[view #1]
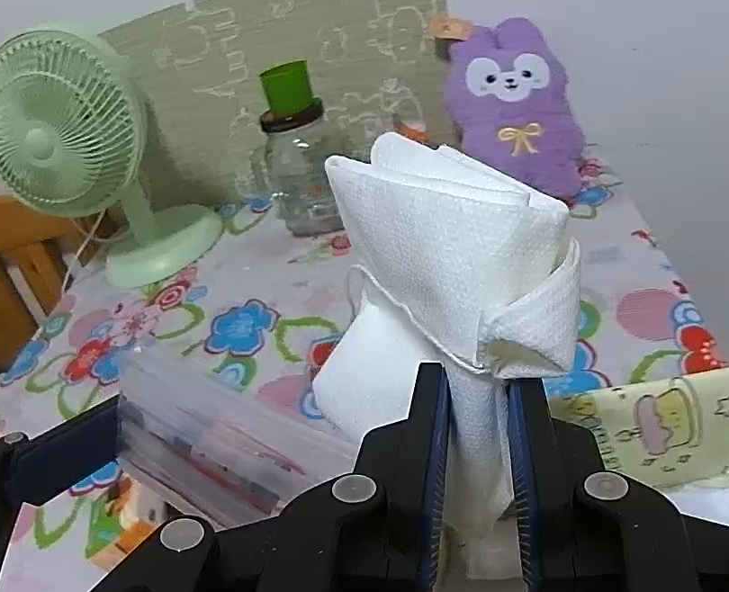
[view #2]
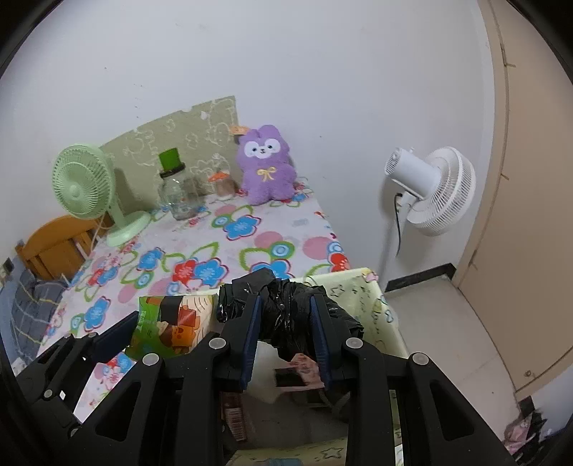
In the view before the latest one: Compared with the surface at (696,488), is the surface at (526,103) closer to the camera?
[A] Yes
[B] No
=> [B] No
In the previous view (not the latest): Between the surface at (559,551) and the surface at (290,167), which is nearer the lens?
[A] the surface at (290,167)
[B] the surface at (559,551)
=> [B] the surface at (559,551)
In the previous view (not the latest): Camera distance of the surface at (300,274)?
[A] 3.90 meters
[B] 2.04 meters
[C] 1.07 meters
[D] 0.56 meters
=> [D] 0.56 meters
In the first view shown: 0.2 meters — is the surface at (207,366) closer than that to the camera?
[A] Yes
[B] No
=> [B] No
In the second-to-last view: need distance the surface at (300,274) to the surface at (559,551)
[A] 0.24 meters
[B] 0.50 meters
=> [B] 0.50 meters
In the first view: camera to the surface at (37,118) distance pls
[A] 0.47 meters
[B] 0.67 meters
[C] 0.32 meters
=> [A] 0.47 meters
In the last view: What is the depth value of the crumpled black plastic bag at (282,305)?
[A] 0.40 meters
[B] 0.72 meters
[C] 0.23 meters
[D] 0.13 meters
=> [D] 0.13 meters
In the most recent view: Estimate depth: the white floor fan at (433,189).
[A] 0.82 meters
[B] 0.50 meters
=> [B] 0.50 meters
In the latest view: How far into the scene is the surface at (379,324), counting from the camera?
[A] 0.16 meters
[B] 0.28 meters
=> [A] 0.16 meters
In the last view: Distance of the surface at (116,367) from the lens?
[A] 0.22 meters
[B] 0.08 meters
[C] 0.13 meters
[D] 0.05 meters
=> [A] 0.22 meters
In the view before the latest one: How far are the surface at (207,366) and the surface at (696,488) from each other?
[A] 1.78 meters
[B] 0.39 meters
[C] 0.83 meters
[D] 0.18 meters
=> [B] 0.39 meters
